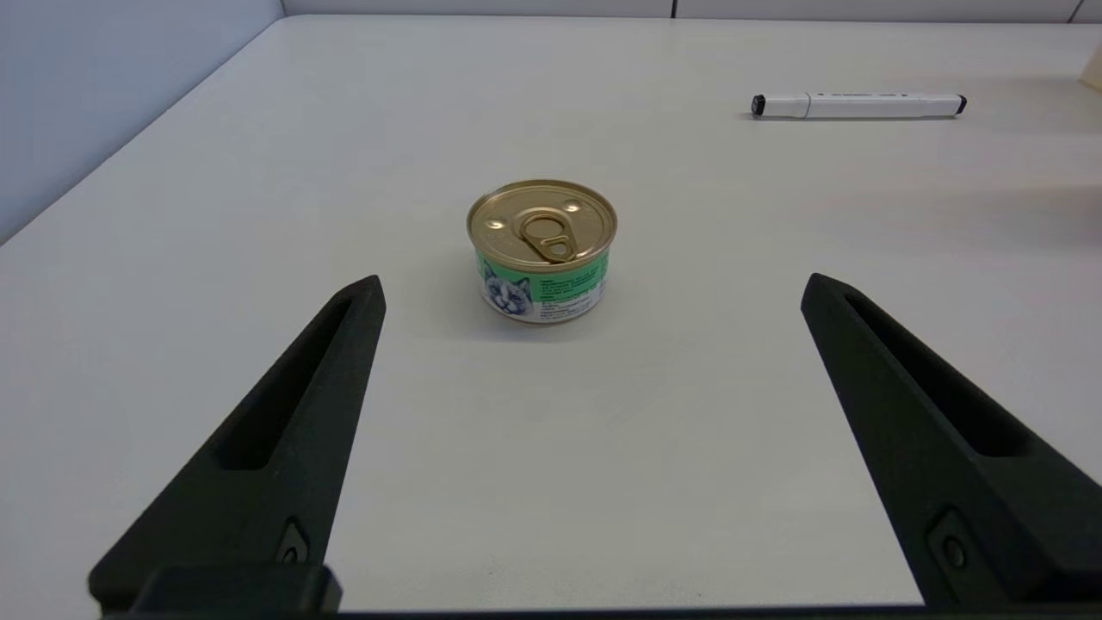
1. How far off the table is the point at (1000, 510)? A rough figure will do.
11 cm
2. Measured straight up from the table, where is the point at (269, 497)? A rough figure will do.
11 cm
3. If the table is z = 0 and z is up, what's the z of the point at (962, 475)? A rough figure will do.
11 cm
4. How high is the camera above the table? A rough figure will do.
17 cm
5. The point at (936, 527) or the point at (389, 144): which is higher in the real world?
the point at (936, 527)
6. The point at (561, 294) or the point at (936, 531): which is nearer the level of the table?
the point at (561, 294)
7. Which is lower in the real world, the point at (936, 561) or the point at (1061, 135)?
the point at (1061, 135)
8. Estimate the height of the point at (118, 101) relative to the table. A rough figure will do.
2 cm
